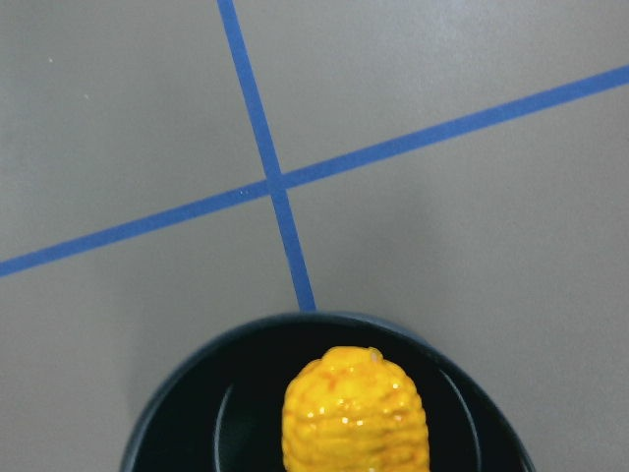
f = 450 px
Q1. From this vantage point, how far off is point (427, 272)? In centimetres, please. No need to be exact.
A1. Approximately 26 cm.

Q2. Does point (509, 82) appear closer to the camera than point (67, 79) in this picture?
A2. Yes

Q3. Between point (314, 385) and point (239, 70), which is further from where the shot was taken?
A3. Point (239, 70) is farther.

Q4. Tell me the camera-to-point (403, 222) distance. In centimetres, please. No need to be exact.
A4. The camera is 27 cm from point (403, 222).

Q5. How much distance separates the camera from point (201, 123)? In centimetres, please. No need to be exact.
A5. Close to 30 cm.

